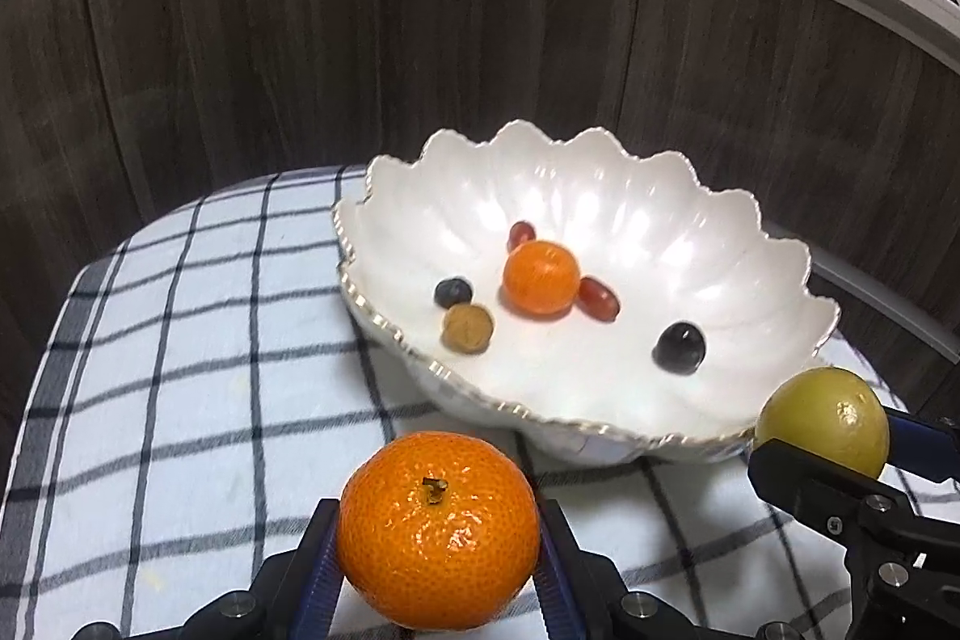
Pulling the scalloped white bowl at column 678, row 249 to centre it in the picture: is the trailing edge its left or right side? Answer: right
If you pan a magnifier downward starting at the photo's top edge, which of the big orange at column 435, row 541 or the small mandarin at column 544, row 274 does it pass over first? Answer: the small mandarin
